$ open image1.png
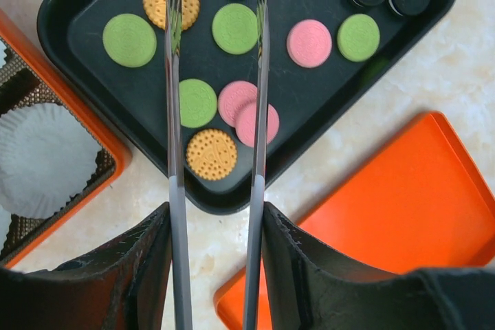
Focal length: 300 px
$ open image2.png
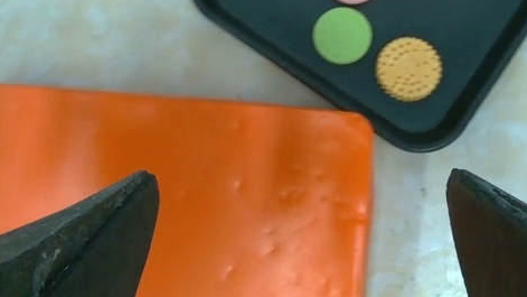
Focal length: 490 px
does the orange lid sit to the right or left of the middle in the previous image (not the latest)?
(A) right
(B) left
A
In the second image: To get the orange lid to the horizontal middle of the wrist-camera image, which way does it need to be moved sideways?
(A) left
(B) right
B
